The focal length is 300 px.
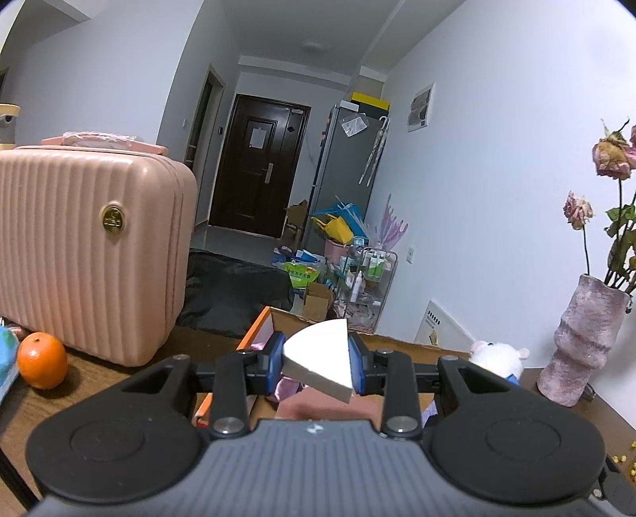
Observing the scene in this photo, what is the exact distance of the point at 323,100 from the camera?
4086mm

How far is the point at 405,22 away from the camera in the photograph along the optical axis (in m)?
1.810

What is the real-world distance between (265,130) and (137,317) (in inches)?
177.40

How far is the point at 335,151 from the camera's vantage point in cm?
270.4

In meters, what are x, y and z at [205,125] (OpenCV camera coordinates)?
(-1.450, -1.836, 3.400)

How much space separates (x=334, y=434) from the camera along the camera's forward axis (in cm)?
5.7

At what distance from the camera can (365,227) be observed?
2.274m

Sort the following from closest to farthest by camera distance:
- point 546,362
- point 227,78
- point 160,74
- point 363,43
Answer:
point 546,362
point 160,74
point 363,43
point 227,78

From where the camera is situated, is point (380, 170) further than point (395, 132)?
Yes

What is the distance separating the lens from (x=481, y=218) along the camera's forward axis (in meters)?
1.110

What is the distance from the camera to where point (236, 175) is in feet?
14.255

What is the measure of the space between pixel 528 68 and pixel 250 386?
1399mm

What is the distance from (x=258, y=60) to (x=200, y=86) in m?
1.561

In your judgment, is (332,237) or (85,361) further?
(332,237)

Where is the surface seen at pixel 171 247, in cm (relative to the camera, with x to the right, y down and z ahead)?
(-15.6, -2.0, 29.3)

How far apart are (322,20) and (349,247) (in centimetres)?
240.9

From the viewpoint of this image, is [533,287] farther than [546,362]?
Yes

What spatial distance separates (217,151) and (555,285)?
4.383m

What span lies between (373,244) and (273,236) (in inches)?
100.26

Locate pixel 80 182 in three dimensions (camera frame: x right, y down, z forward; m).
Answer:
(-0.223, -0.078, 0.207)

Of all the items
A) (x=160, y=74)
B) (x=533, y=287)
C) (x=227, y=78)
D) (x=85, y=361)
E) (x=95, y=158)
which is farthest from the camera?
(x=227, y=78)

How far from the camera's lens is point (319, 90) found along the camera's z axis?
4.022 metres

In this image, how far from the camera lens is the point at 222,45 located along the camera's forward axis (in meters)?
2.672
